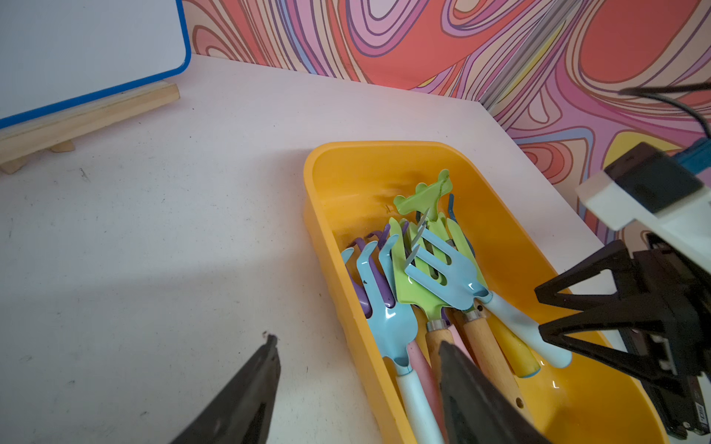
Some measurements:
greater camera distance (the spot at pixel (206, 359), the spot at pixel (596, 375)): The spot at pixel (596, 375)
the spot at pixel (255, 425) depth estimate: 78 millimetres
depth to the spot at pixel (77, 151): 219 millimetres
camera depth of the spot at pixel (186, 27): 242 millimetres
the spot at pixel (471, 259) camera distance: 287 millimetres
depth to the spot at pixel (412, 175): 341 millimetres
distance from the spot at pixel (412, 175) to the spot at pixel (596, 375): 277 millimetres
